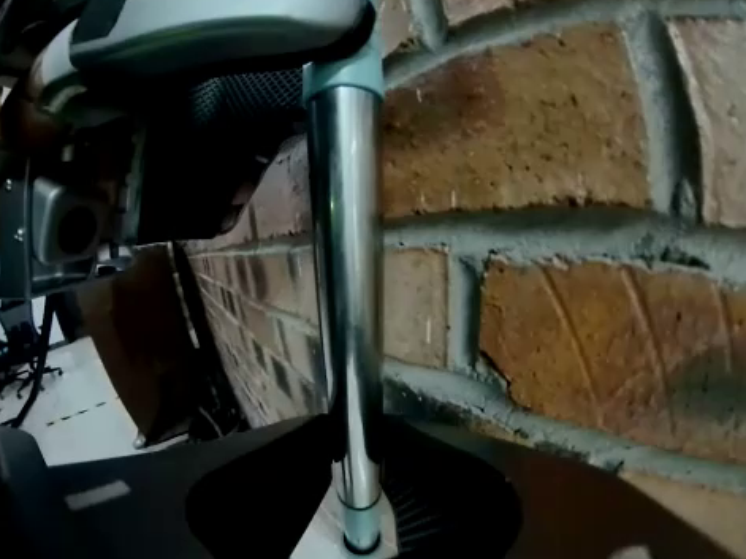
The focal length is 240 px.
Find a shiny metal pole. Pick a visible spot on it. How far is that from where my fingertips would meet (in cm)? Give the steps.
Where the fingertips would meet: pixel (343, 413), depth ≈ 10.7 cm
Shiny metal pole: pixel (344, 116), depth ≈ 6.6 cm
Ahead = object depth - fingertip depth = 6.6 - 10.7 = -4.1 cm
Right of the fingertips ≈ 0.3 cm
Down from the fingertips ≈ -11.3 cm
Straight-line distance = √(ahead² + right² + down²) = √((-4.1)² + 0.3² + (-11.3)²) = 12.0 cm
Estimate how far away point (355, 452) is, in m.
0.096
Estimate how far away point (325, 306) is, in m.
0.090
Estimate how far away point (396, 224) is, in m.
0.089
